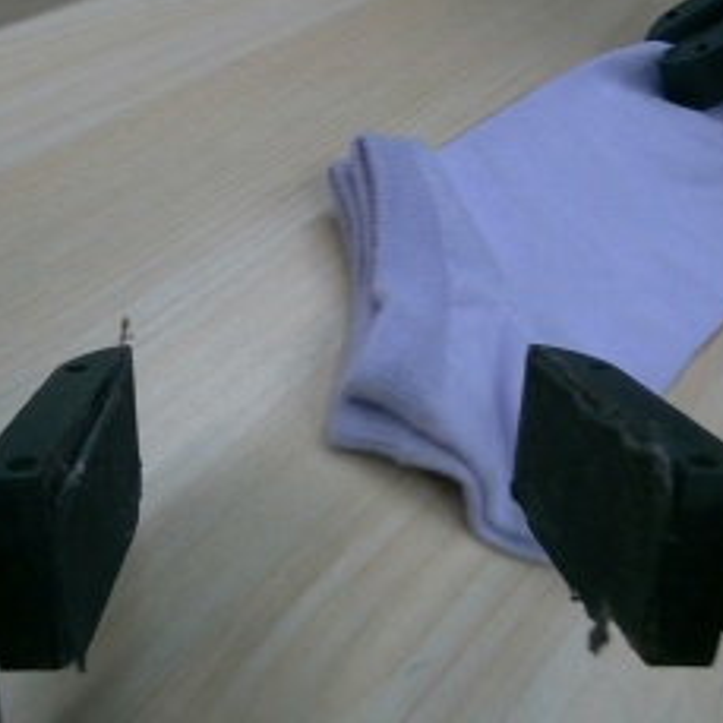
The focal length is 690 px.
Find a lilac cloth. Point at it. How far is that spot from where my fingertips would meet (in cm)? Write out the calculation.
Where the fingertips would meet: at (336, 390), depth ≈ 11.4 cm
Lilac cloth: at (585, 232), depth ≈ 18.3 cm
Ahead = object depth - fingertip depth = 18.3 - 11.4 = 6.9 cm
Right of the fingertips ≈ 7.3 cm
Down from the fingertips ≈ -3.8 cm
Distance = sqrt(ahead^2 + right^2 + down^2) = sqrt(6.9^2 + 7.3^2 + (-3.8)^2) = 10.7 cm
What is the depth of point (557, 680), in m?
0.124
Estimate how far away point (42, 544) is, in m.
0.065
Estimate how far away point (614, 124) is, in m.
0.205
